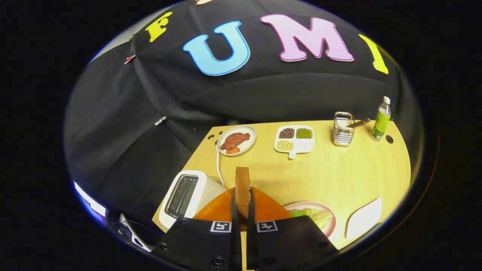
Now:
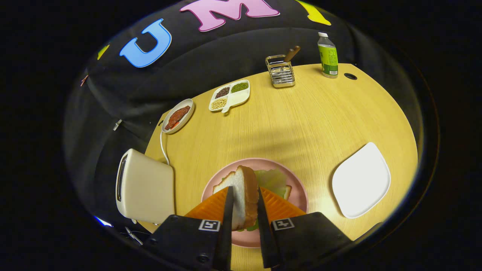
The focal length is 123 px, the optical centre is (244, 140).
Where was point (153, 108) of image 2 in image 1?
[204, 118]
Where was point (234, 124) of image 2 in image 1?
[297, 170]
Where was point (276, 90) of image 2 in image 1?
[334, 147]
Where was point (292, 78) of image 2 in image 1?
[350, 140]
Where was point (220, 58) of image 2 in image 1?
[291, 95]
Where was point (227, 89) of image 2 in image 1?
[291, 130]
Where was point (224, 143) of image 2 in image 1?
[287, 185]
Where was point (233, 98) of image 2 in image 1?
[299, 145]
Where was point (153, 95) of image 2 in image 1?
[208, 106]
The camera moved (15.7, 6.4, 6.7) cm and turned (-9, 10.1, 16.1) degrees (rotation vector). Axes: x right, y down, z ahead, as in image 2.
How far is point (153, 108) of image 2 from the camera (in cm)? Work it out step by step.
Match in image 1: (204, 118)
Lens distortion: too large to triangulate
Estimated depth ≈ 67.4 cm
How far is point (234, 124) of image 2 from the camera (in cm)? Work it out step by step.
Match in image 1: (297, 170)
Lens distortion: too large to triangulate
Estimated depth ≈ 35.2 cm
